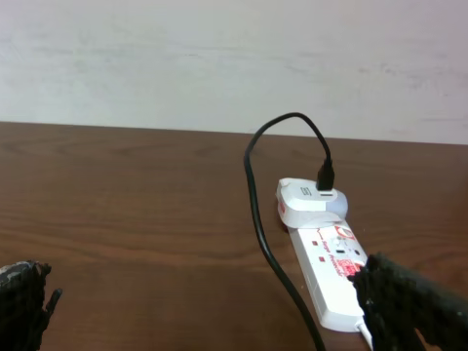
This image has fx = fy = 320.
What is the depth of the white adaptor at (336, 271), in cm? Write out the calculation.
Real size ≈ 15.5 cm
Endpoints: (302, 180), (359, 330)
Apparent size = √((359 - 302)² + (330 - 180)²) = 160 px
Depth = focal length × real size / apparent size = 320 × 15.5 / 160 = 31.0 cm
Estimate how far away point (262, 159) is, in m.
0.528
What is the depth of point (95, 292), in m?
0.292
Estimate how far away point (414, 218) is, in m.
0.405
